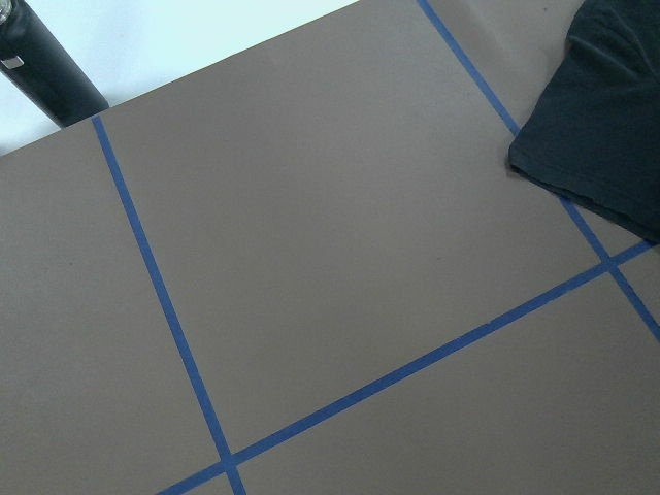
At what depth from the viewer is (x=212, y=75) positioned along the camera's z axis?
0.551 metres

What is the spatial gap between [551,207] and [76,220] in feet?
1.613

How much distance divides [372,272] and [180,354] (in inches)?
7.91

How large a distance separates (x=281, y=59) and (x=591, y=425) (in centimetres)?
49.1

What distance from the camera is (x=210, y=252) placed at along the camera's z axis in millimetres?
488

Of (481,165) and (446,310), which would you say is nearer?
(446,310)

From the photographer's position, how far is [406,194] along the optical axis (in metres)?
0.497

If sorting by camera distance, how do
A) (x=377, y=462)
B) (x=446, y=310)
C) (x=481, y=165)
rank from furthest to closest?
1. (x=481, y=165)
2. (x=446, y=310)
3. (x=377, y=462)

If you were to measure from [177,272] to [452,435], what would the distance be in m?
0.304

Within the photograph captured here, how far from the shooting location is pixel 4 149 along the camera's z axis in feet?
2.002

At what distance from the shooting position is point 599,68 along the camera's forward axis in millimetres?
527

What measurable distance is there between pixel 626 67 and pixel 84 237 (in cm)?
61.3

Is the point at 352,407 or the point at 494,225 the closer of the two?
the point at 352,407

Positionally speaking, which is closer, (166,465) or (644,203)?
(166,465)

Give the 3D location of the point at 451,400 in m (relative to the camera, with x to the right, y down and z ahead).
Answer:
(0.109, 0.136, 0.435)

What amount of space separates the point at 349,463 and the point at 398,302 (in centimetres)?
15.2

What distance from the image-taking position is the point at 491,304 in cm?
45.9

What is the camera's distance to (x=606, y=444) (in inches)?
16.44

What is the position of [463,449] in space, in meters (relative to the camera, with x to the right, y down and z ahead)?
(0.117, 0.175, 0.422)

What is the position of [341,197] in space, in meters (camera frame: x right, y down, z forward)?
(0.012, -0.055, 0.499)

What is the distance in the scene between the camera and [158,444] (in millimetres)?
435

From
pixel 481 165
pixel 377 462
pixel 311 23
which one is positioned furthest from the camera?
pixel 311 23

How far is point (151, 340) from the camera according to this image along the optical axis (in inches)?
18.27
